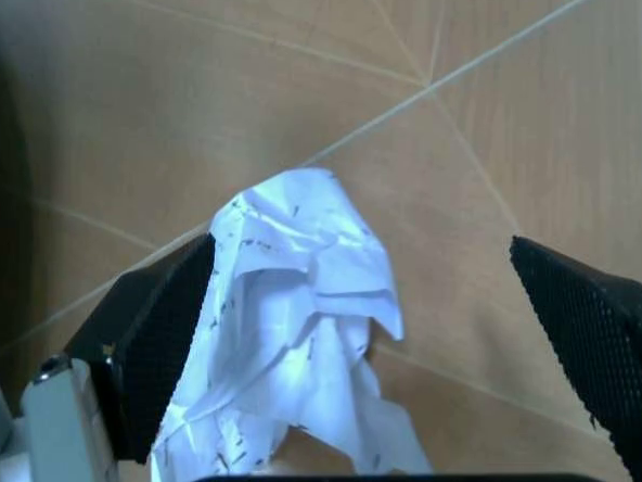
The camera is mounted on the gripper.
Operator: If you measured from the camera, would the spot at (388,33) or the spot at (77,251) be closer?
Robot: the spot at (77,251)
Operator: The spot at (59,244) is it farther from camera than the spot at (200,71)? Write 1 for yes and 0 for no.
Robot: 0
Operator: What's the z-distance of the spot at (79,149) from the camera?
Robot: 27.5 cm
